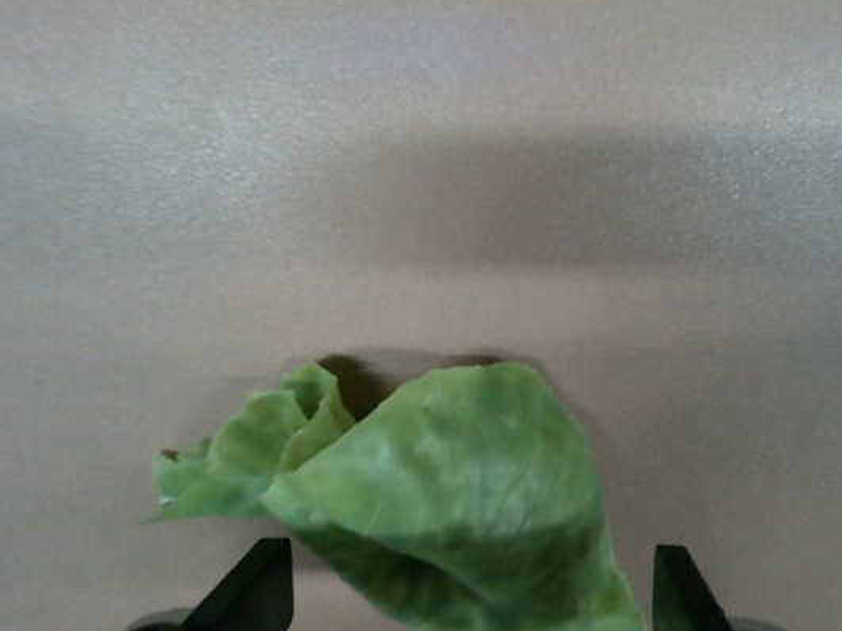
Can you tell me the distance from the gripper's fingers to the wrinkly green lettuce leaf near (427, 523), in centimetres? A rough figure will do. 4
